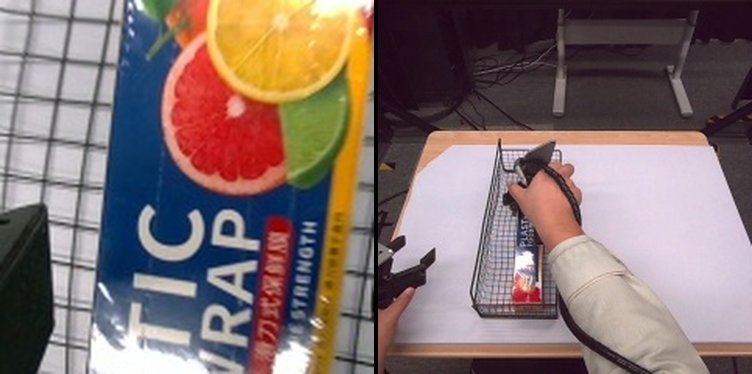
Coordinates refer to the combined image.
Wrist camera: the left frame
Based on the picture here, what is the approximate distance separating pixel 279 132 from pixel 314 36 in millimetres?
20

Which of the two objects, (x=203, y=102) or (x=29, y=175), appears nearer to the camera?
(x=203, y=102)

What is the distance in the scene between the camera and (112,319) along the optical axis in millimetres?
116

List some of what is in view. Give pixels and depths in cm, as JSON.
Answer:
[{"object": "long blue plastic-wrap box", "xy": [228, 153], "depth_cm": 11.1}]

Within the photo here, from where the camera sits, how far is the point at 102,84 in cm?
17.8

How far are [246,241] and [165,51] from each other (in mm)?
42

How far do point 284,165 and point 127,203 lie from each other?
0.03 metres

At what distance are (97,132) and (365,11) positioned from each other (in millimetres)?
97

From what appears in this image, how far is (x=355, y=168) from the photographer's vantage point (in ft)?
0.36

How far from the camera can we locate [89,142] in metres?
0.18

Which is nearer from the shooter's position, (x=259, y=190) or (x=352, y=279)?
(x=259, y=190)

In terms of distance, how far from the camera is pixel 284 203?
0.360ft

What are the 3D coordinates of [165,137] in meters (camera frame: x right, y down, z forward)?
(-0.004, -0.010, 0.113)

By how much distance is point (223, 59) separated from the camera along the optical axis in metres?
0.11

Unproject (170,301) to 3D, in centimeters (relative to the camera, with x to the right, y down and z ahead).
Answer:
(-0.3, 2.4, 11.4)

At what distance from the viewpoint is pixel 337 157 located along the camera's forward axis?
0.11m

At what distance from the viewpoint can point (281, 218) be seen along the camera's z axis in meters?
0.11
